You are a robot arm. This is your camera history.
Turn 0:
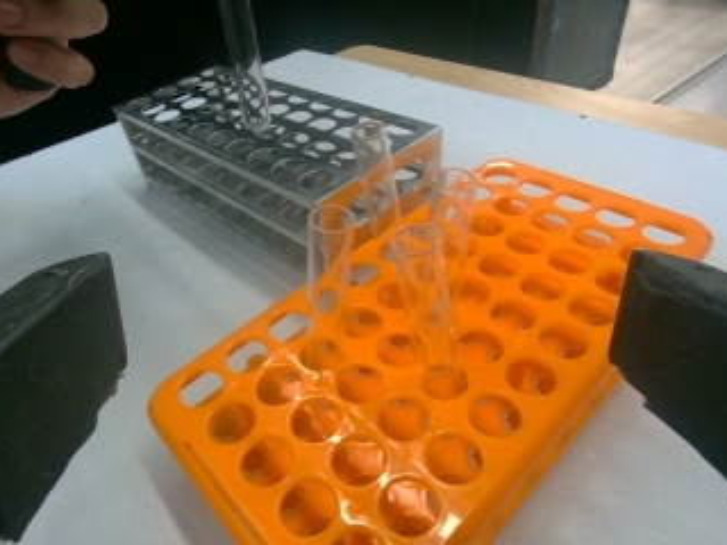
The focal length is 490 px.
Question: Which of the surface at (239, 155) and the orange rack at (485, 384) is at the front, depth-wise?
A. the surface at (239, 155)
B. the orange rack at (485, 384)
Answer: B

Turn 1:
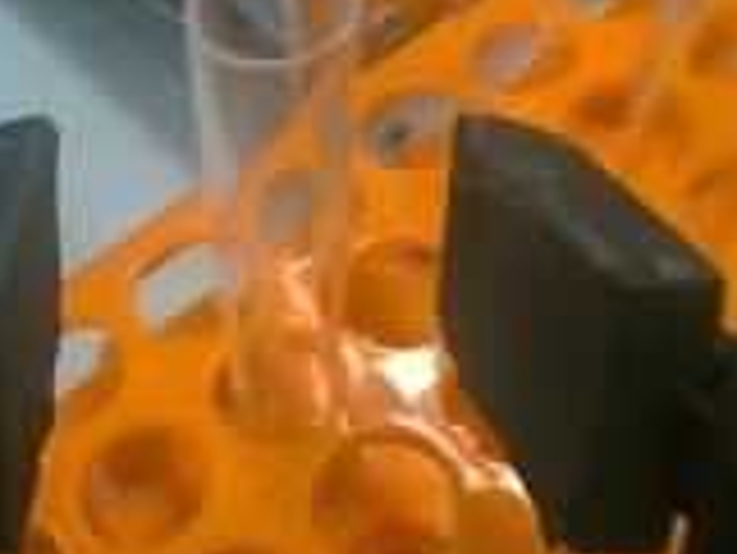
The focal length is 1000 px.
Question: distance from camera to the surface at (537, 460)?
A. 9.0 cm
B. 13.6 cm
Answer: A

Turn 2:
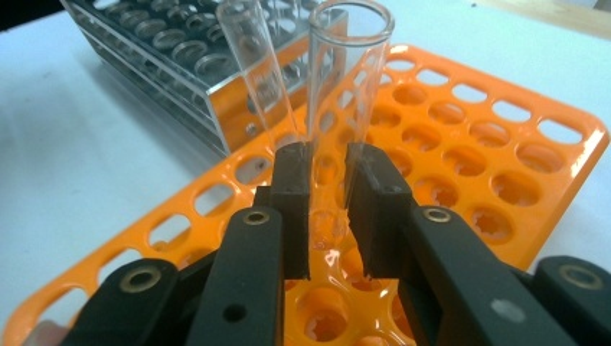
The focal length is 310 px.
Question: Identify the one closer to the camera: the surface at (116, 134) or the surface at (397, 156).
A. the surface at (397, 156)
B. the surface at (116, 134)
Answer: A

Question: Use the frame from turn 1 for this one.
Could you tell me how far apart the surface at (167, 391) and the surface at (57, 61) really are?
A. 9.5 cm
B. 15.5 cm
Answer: B

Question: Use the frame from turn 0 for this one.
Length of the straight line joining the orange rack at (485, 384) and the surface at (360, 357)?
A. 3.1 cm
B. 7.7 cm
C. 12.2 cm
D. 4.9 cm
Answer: D

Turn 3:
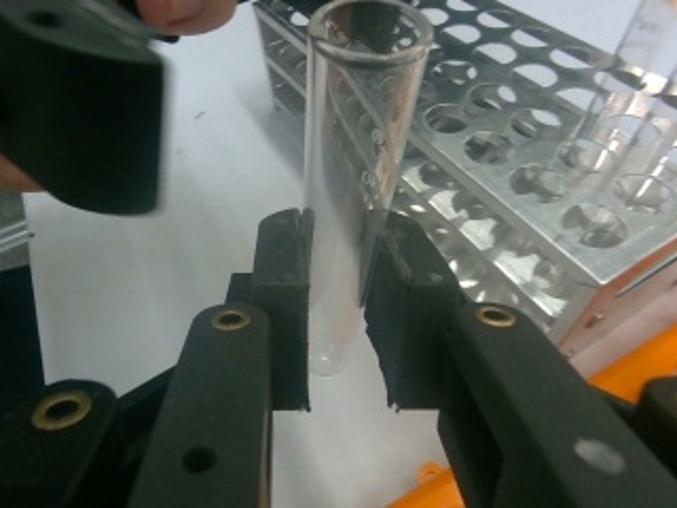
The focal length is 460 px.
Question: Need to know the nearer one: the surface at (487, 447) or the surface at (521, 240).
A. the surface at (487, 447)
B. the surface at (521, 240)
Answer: A

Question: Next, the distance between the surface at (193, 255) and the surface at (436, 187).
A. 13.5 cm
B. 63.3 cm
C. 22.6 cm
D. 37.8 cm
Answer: A

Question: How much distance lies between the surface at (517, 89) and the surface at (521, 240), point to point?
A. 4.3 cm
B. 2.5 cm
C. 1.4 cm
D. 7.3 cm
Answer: D

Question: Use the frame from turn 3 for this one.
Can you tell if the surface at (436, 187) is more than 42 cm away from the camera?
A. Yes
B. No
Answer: B

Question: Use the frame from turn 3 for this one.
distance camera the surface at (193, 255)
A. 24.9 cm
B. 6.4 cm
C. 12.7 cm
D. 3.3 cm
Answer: A

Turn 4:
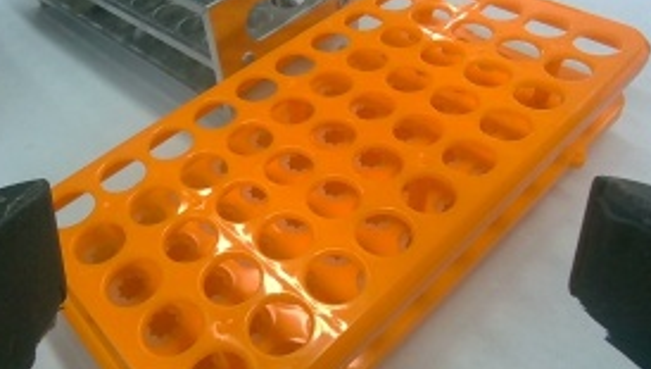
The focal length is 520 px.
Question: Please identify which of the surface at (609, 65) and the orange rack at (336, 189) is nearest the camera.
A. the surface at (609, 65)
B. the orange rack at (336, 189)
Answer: B

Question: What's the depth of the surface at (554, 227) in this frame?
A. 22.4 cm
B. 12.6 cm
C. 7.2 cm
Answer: A

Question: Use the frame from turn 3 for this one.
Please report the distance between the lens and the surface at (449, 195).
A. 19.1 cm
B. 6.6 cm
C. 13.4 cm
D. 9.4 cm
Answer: A

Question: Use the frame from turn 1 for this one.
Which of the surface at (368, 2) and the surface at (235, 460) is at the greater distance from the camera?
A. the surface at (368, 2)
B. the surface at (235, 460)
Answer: A

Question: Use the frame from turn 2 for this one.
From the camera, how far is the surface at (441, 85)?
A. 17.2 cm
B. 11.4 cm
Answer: A

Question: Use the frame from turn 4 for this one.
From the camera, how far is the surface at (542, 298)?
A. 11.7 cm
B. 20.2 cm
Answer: B

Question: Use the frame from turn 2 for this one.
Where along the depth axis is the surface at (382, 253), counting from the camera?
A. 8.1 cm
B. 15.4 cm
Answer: A

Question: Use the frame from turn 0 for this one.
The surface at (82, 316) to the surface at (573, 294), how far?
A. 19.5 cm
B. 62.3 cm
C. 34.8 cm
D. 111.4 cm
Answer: A

